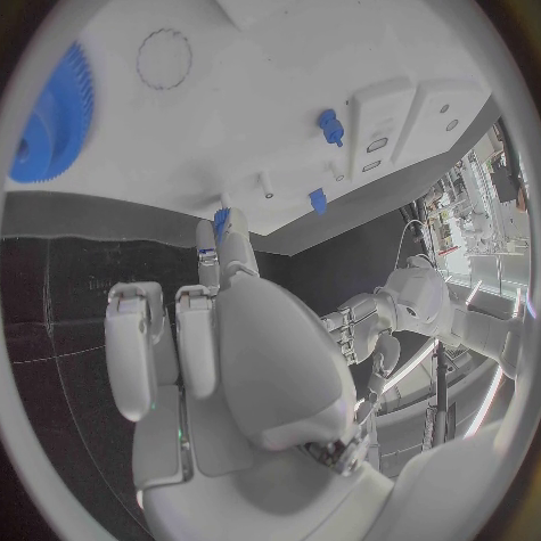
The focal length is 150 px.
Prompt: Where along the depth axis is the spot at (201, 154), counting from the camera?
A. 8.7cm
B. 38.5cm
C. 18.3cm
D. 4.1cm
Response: A

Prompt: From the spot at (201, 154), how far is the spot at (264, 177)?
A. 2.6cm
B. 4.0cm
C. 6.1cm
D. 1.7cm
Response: C

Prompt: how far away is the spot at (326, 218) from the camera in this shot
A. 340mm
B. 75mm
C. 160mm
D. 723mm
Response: A

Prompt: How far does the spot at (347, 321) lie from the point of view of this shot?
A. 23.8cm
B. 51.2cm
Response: A

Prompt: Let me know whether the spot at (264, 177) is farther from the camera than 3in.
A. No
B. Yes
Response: B

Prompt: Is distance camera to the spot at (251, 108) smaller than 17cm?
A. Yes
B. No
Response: A

